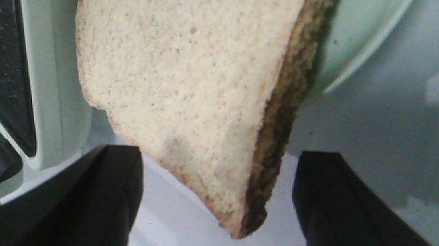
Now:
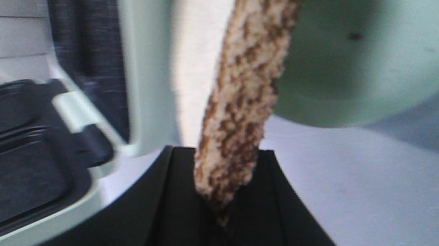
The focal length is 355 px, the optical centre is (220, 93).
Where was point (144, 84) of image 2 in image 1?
[51, 87]
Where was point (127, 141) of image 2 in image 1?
[33, 152]
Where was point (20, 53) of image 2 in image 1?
out of view
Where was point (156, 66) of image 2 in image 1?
[65, 67]
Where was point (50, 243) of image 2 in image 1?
on the gripper
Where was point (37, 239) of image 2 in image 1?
out of view
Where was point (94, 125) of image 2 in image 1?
out of view
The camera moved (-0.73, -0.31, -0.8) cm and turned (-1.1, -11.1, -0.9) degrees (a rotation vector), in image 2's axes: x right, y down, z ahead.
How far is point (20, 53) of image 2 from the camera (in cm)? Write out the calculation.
Same point in image 1: out of view, so can't triangulate
Depth ≈ 122.7 cm
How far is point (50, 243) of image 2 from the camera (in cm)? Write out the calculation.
Same point in image 1: it moves with the camera, so can't triangulate
Depth ≈ 6.7 cm
